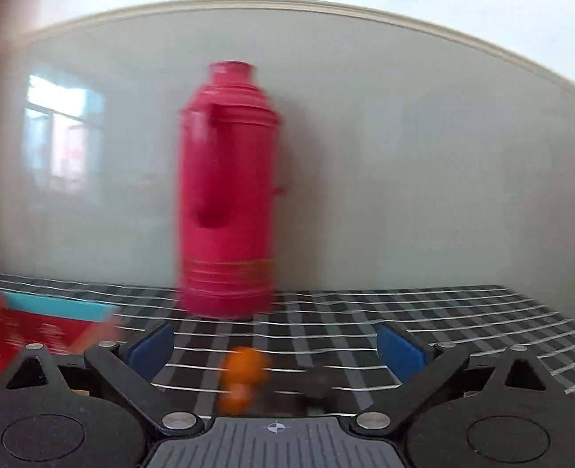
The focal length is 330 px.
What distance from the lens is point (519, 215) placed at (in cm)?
61.0

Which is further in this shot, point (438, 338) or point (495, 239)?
point (495, 239)

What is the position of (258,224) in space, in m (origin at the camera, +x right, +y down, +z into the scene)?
(-0.038, -0.013, 0.438)

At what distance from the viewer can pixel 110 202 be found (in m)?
0.53

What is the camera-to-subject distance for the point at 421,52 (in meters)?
0.55

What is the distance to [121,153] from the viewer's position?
0.52 meters

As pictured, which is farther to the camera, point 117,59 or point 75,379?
point 117,59

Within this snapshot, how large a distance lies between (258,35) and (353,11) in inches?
7.75

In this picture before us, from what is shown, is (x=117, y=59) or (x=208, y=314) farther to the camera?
(x=117, y=59)

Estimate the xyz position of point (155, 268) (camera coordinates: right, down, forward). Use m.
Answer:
(-0.233, 0.059, 0.549)

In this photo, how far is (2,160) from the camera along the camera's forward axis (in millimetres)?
494

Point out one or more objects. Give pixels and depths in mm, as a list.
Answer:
- red tray [34, 330]: 277 mm

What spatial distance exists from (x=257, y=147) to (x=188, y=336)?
9.86 inches

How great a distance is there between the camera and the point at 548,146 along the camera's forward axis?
0.60 metres

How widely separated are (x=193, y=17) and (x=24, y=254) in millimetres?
578

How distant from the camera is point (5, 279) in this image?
462mm

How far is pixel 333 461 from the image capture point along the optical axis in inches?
1.78

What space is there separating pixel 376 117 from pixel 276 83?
0.615 ft
